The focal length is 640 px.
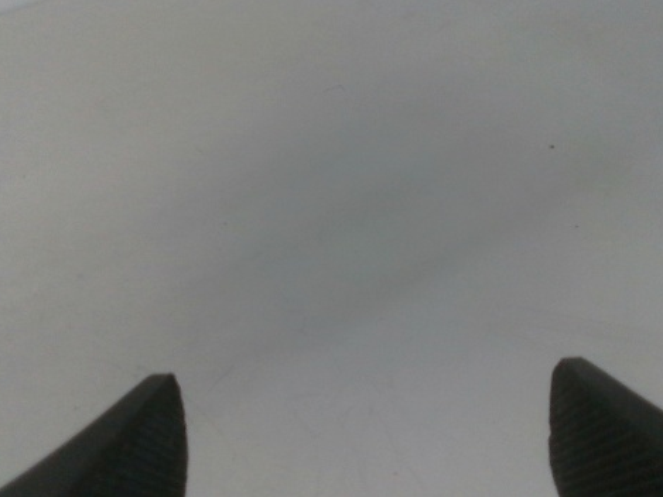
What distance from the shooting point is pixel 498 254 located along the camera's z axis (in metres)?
0.384

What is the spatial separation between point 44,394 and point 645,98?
1.465 feet

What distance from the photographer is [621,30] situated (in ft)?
1.742

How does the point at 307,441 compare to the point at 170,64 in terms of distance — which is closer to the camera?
the point at 307,441

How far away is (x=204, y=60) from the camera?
0.518 metres

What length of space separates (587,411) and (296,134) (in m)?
0.380

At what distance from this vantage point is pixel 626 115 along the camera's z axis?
0.461 m

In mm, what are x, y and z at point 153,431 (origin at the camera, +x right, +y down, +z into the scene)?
(-28, 28, 101)

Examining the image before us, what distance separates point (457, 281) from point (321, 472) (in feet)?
0.445

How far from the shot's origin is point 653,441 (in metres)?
0.084

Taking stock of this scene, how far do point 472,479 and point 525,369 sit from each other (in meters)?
0.067

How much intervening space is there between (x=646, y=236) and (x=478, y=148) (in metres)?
0.124

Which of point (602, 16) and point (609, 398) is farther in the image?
point (602, 16)

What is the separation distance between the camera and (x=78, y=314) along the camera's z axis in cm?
36.4

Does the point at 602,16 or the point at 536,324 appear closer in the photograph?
the point at 536,324

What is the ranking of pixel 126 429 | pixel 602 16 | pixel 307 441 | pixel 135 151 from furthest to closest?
pixel 602 16 → pixel 135 151 → pixel 307 441 → pixel 126 429

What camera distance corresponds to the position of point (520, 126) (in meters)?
0.457

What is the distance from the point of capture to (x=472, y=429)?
31.6cm

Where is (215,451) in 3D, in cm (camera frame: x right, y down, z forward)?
(-5.6, 9.8, 31.3)

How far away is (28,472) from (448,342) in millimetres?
282

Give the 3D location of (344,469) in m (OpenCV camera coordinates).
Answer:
(0.006, 0.105, 0.305)

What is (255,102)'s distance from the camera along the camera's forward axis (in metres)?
0.483

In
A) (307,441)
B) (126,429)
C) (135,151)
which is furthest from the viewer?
(135,151)
